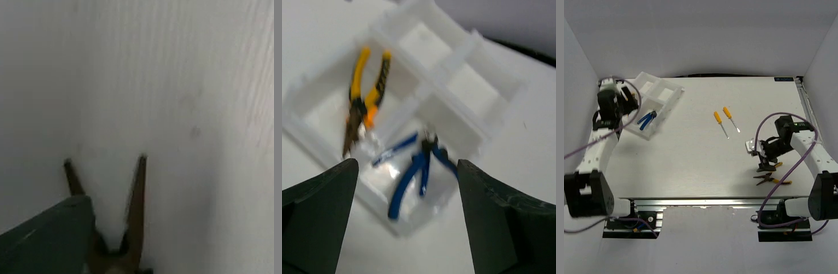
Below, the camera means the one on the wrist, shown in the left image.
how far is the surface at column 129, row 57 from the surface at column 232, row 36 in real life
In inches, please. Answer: 1.9in
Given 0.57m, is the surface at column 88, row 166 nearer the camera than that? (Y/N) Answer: Y
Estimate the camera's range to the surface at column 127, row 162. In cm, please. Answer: 23.5cm
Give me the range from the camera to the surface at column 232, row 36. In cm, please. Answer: 22.1cm
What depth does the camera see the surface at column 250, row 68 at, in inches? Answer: 8.8in
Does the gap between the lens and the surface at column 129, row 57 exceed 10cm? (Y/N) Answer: Y
